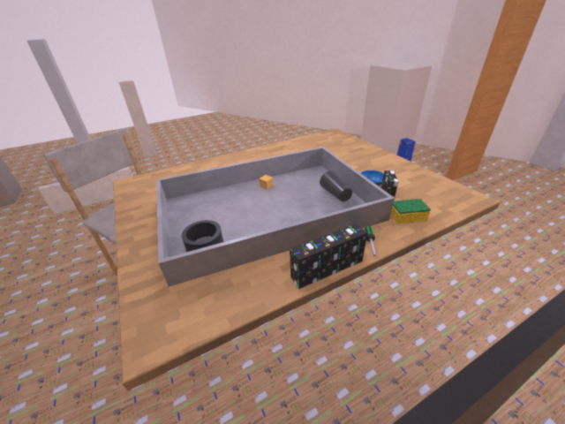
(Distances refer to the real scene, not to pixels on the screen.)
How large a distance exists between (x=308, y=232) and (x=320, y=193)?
0.826 feet

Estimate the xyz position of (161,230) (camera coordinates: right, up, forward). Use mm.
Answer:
(-291, -44, 667)

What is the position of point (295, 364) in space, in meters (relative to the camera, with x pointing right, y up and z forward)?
(0.060, -0.719, 1.302)

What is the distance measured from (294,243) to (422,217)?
369 millimetres

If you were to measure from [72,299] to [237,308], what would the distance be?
5.399 feet

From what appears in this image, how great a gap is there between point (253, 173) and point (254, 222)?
0.255m

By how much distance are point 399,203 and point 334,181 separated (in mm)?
199

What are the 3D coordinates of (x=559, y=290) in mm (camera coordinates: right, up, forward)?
(1582, -447, 1576)

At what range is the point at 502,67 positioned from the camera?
2109mm

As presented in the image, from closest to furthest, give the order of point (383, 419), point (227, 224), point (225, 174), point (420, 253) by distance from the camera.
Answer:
point (227, 224) → point (225, 174) → point (383, 419) → point (420, 253)

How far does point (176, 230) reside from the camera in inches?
30.64

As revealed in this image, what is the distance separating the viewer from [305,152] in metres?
1.020

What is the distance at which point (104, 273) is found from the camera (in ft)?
6.004

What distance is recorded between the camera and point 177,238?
0.750m

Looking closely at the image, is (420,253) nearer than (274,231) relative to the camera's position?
No

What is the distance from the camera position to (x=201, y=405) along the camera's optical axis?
3.872ft

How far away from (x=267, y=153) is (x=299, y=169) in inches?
8.81

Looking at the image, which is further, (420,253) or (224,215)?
(420,253)

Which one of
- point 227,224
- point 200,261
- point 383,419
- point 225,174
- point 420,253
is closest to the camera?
point 200,261

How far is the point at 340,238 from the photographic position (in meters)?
0.595

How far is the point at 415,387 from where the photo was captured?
3.942 feet

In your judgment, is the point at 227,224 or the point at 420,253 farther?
the point at 420,253

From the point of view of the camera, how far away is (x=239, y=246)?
63.2 centimetres
